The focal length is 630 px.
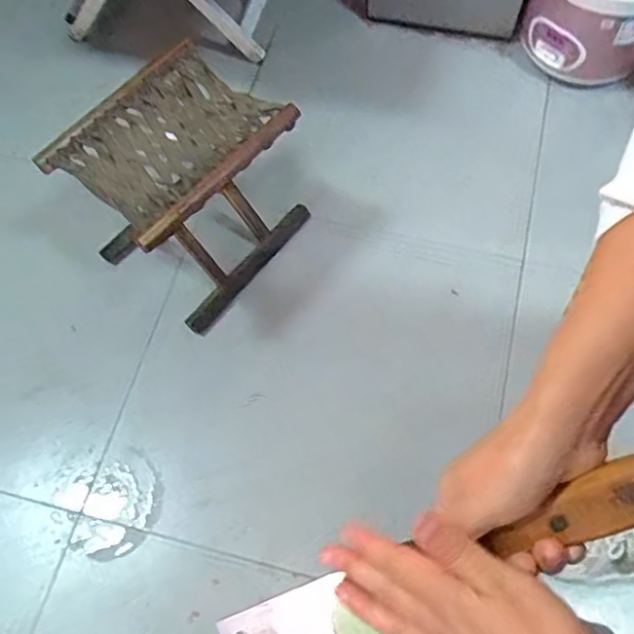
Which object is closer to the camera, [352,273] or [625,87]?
[352,273]

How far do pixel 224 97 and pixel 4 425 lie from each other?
606mm

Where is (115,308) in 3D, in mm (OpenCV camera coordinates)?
(-336, -15, 1066)

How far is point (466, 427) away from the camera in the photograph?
1018 millimetres

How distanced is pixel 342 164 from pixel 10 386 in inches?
27.31

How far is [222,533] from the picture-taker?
3.076 ft

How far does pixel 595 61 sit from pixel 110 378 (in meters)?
1.042

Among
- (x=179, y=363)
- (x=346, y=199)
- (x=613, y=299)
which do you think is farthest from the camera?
(x=346, y=199)

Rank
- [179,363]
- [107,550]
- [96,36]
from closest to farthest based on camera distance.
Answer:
[107,550]
[179,363]
[96,36]

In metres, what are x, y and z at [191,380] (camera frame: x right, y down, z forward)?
(-0.201, 0.101, 1.023)

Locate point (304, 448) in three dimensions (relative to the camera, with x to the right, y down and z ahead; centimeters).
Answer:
(-2.0, 20.7, 100.6)

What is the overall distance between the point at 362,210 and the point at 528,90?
1.424 ft

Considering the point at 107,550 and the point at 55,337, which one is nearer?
the point at 107,550

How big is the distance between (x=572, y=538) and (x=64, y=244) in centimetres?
102.5

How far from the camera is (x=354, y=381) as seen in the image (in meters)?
1.046

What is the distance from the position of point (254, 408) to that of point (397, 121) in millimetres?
661

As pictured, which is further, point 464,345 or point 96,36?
point 96,36

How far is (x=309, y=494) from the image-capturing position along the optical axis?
97.6cm

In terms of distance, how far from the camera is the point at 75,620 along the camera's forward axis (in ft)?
2.914

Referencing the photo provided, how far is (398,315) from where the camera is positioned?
108.2 cm

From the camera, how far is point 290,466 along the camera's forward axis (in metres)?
0.993

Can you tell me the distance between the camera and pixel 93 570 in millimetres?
921

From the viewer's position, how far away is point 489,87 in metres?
1.287
